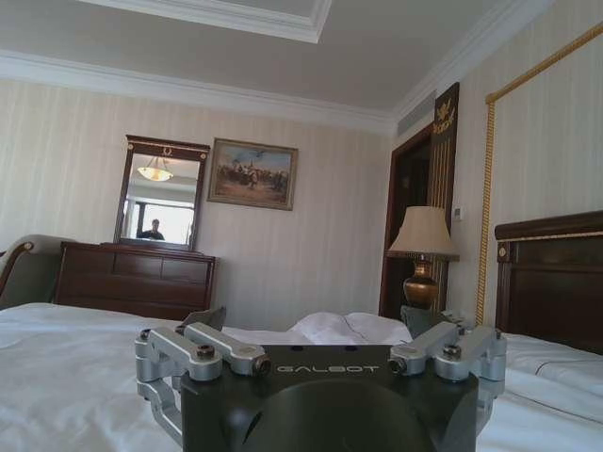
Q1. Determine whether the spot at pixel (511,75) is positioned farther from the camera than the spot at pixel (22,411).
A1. yes

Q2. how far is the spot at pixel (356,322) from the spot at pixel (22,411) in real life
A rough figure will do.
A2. about 1.1 metres

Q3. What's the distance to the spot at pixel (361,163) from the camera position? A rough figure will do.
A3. about 3.7 metres

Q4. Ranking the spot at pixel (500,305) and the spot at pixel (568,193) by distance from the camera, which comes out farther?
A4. the spot at pixel (500,305)

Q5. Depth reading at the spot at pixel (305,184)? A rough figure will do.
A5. about 3.6 metres

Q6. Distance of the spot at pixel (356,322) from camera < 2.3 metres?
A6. yes

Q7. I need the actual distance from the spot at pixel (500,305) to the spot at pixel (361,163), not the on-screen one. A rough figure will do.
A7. about 2.2 metres

